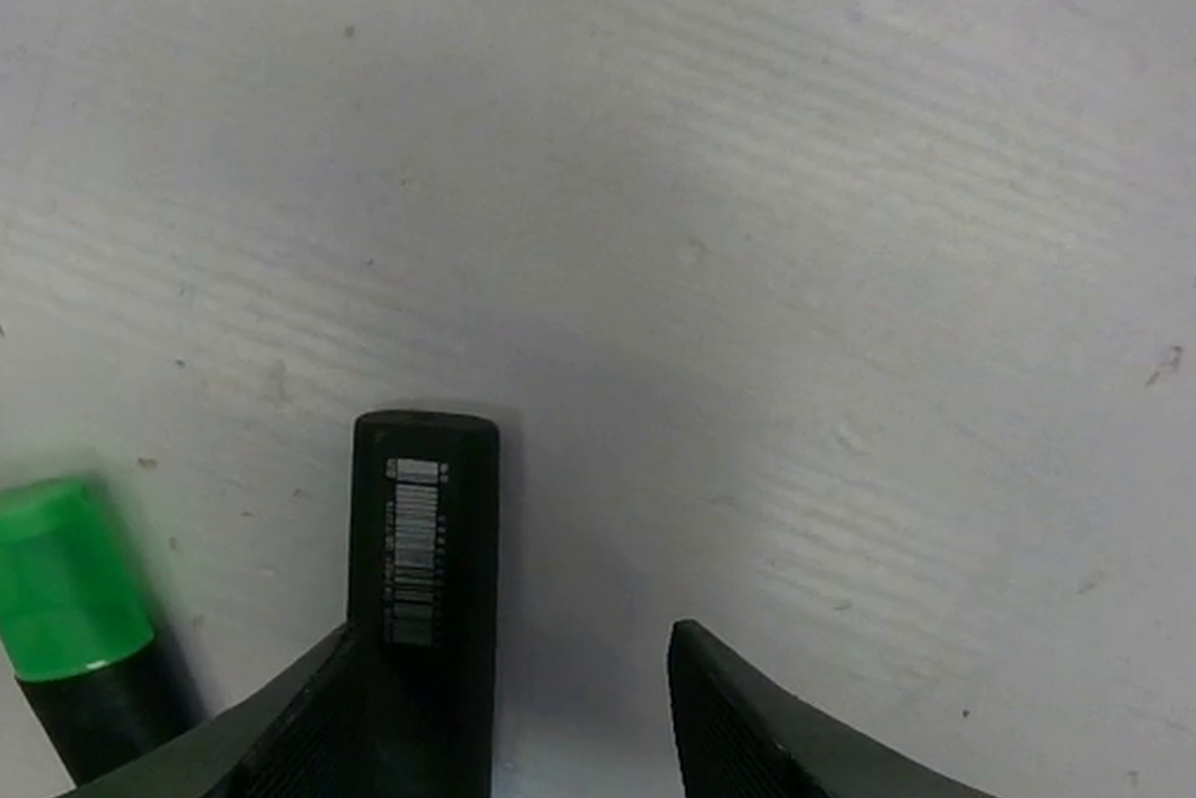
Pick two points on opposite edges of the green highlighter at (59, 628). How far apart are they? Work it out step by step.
Real size ≈ 2.5 cm
Edge pixels: (7, 653), (141, 590)
Size in pixels = √((141 - 7)² + (653 - 590)²) = 148 px
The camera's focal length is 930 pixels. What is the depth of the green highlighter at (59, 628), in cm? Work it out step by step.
Distance from the camera = focal length × real size / size in pixels = 930 × 2.5 / 148 = 15.7 cm
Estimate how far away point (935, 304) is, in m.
0.144
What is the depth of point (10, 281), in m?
0.155
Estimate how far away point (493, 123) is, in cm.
14.0
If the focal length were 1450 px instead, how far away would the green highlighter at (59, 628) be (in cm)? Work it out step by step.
Distance from the camera = focal length × real size / size in pixels = 1450 × 2.5 / 148 = 24.5 cm
